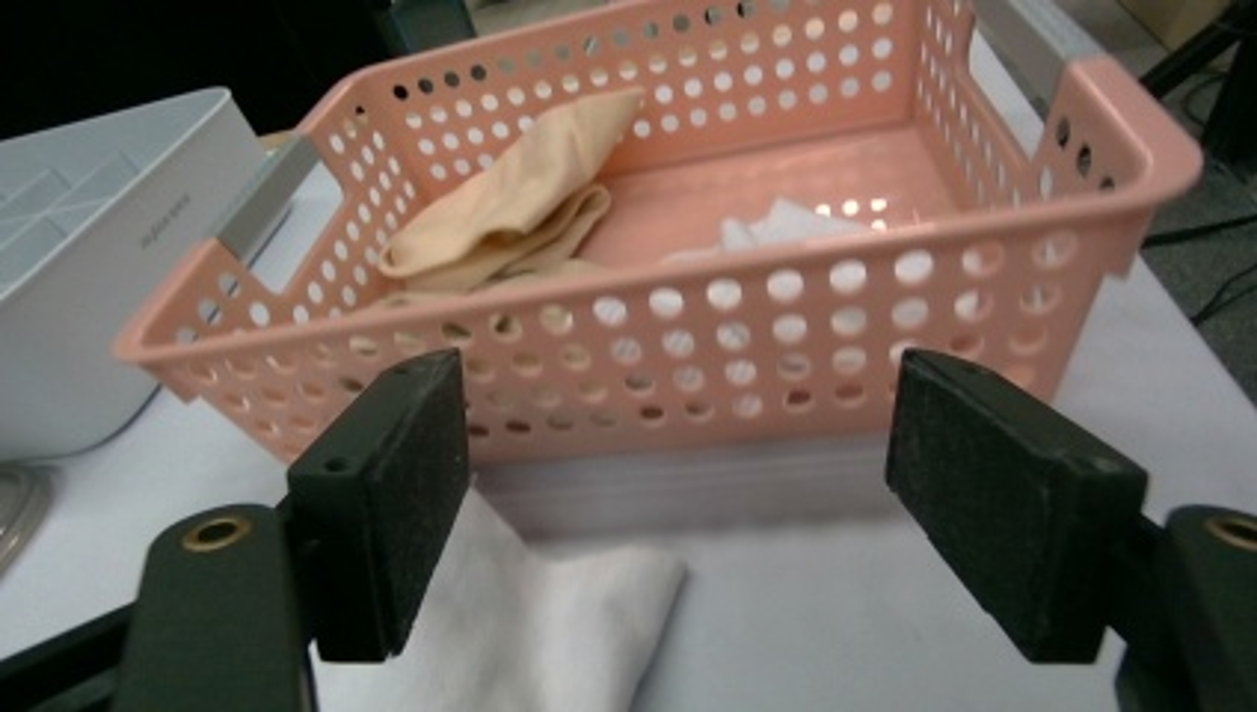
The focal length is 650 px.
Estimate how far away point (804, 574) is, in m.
0.180
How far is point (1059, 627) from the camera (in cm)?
7.2
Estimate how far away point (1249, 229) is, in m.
1.068
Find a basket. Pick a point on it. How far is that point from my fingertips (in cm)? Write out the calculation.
Where the fingertips would meet: at (677, 405), depth ≈ 11.2 cm
Basket: at (819, 108), depth ≈ 32.2 cm
Forward = object depth − fingertip depth = 32.2 − 11.2 = 21.0 cm
Right of the fingertips ≈ 8.9 cm
Down from the fingertips ≈ -13.3 cm
Straight-line distance = √(forward² + right² + down²) = √(21.0² + 8.9² + (-13.3)²) = 26.4 cm
